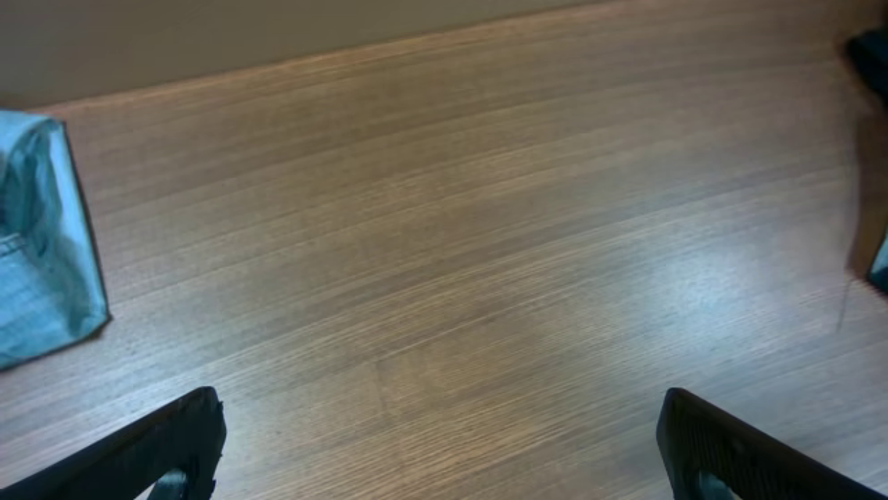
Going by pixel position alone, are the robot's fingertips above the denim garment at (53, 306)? No.
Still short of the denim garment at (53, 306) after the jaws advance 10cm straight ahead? yes
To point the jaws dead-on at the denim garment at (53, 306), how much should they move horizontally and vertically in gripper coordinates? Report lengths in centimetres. Move 27.4cm to the left and 9.9cm down.
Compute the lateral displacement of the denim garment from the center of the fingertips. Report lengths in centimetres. Close to 27.4cm to the left.
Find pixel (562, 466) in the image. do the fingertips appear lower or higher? The fingertips are higher in the image.
